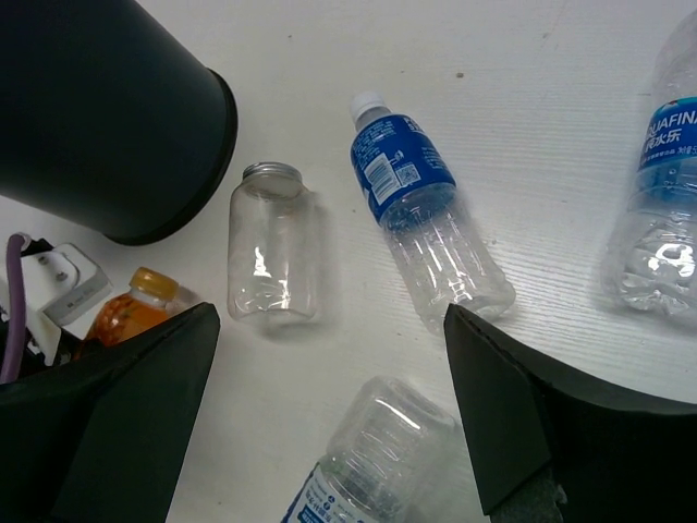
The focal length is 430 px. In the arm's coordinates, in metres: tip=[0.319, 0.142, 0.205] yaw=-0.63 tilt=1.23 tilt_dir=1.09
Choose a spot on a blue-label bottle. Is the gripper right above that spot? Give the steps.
Blue-label bottle: pixel (419, 214)
Where the gripper would land: (442, 363)
Gap right in the image ≈ 0.002 m
Gap up in the image ≈ 0.096 m
Image right, in the arm's axes = (cos(yaw), sin(yaw)) = (cos(-0.63), sin(-0.63)) = (0.808, -0.589)
Image up, in the arm's axes = (-sin(yaw), cos(yaw)) = (0.589, 0.808)
Move = gap right × image right + gap up × image up = 0.002 × (0.808, -0.589) + 0.096 × (0.589, 0.808) = (0.058, 0.076) m
Goal = tip + move = (0.319, 0.142) + (0.058, 0.076) = (0.377, 0.218) m
Distance to move = √(0.058² + 0.076²) = 0.096 m
Lined up (within 0.02 m)? 0.096 ≥ 0.02, so no
